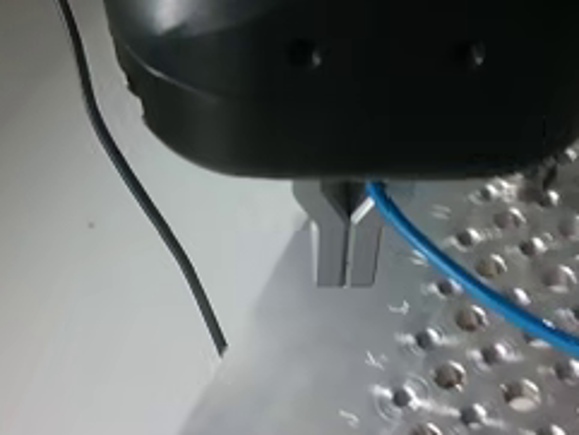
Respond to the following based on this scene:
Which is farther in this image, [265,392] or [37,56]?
[37,56]

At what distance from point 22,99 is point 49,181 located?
373mm

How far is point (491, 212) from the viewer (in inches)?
9.45

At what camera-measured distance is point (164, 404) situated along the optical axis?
106.4cm

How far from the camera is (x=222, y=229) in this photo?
1.274 meters

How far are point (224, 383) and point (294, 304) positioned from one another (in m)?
0.034

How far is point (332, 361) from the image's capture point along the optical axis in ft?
0.724

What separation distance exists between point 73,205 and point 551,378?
4.475 ft

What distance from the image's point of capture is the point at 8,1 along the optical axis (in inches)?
87.90

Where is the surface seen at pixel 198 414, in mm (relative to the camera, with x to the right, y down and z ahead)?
(-28, 61, 223)

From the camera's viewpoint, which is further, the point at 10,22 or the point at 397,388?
the point at 10,22

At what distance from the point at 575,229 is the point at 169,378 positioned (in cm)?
93.9

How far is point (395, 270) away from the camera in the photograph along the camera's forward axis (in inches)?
9.30

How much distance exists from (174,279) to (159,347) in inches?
5.33

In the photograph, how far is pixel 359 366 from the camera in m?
0.217

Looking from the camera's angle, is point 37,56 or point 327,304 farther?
point 37,56

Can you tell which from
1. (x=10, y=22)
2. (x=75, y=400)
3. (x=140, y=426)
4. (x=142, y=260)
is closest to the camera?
(x=140, y=426)

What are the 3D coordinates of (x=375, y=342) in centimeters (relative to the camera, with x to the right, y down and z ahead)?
(2.6, 3.8, 22.1)

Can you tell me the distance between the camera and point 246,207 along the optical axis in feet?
4.269

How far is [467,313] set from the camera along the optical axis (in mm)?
219

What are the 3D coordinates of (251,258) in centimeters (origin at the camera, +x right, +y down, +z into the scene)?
(-6.4, 6.8, 121.0)

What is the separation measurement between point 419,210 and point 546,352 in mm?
69

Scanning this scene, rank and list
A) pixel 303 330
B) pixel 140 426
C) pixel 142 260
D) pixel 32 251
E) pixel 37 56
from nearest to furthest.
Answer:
1. pixel 303 330
2. pixel 140 426
3. pixel 142 260
4. pixel 32 251
5. pixel 37 56
